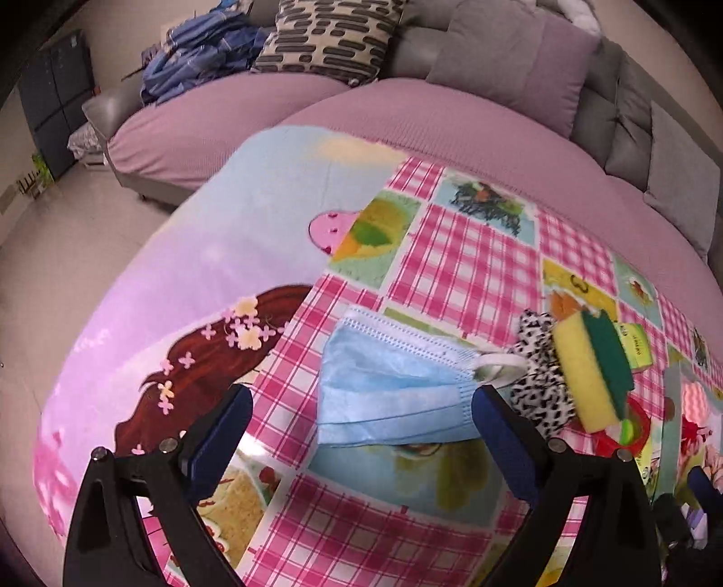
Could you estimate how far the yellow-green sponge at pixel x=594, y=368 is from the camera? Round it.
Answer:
0.11 m
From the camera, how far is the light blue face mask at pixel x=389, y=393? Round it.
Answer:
0.14 m
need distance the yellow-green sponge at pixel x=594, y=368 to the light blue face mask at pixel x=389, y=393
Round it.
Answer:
0.12 m
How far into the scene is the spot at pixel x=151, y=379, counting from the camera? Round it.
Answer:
0.14 m
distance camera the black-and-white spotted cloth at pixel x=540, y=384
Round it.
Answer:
0.12 m
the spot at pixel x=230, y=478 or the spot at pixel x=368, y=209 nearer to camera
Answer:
the spot at pixel x=230, y=478
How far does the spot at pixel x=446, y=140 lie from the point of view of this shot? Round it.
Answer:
0.36 m
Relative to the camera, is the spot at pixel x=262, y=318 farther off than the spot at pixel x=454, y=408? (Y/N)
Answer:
Y
